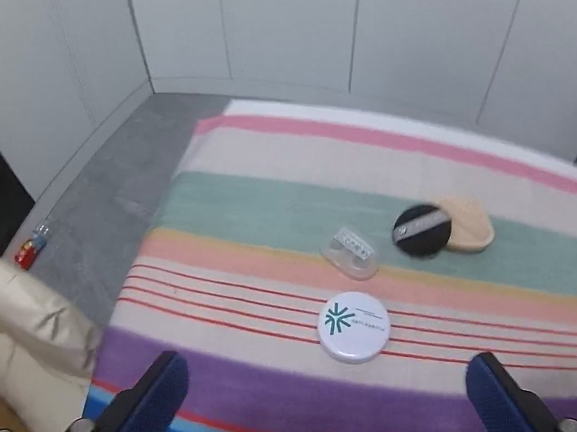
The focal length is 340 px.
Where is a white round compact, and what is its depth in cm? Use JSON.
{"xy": [354, 325], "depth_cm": 25.3}
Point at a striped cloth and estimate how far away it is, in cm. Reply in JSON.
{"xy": [273, 398], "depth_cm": 23.6}
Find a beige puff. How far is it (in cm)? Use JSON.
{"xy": [470, 225], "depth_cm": 30.8}
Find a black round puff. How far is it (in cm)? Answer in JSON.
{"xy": [421, 229], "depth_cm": 29.8}
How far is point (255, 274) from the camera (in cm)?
29.1
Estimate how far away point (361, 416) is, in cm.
23.1
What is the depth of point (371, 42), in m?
0.917
